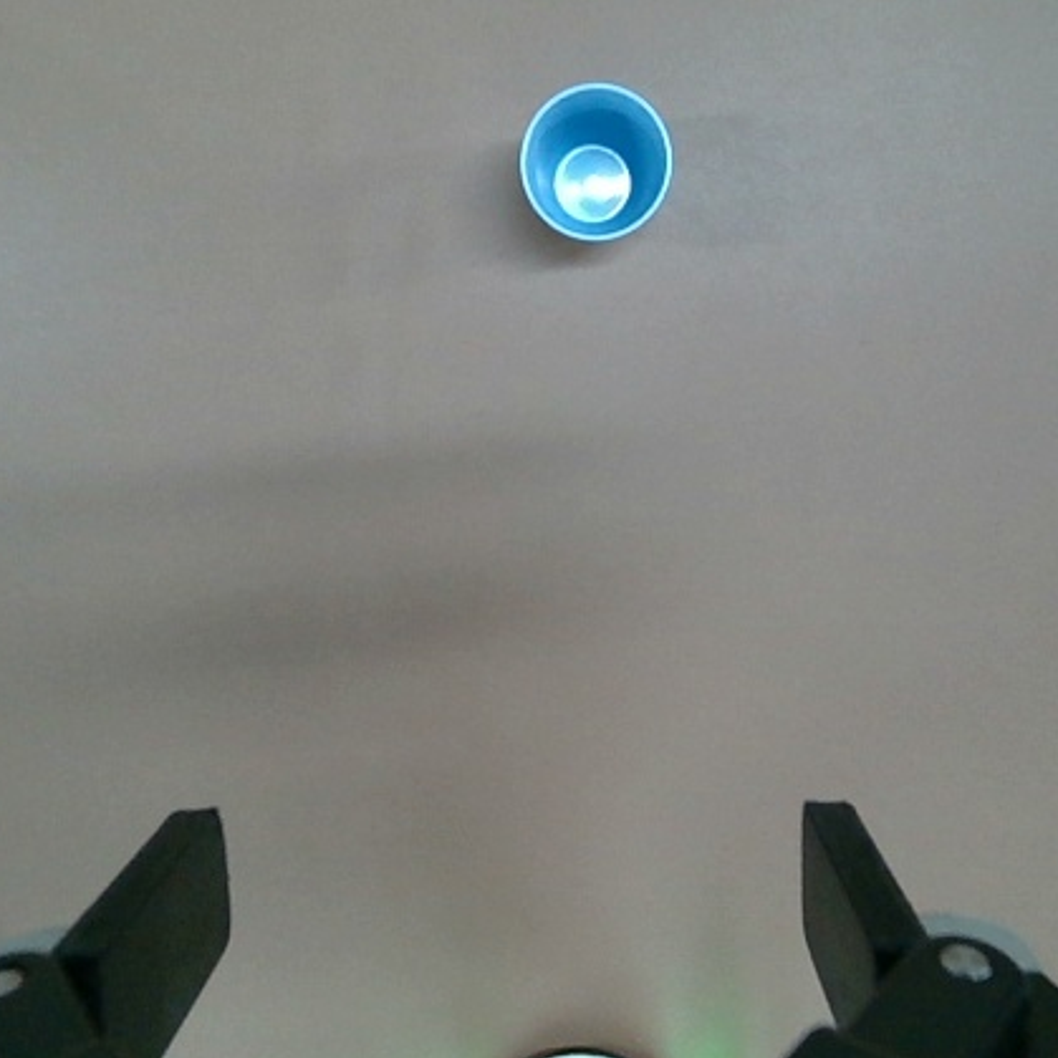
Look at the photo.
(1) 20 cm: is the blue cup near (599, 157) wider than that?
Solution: no
